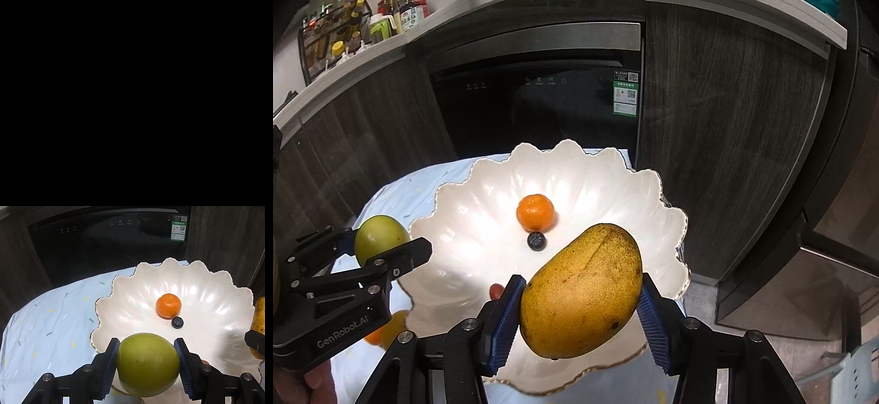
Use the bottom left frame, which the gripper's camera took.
farther from lens, the green citrus seen at (148, 362) or the mandarin seen at (168, 305): the mandarin
breadth of the mandarin seen at (168, 305): 47 millimeters
true distance the white scalloped bowl seen at (125, 307) to the mandarin seen at (168, 305): 77 millimeters
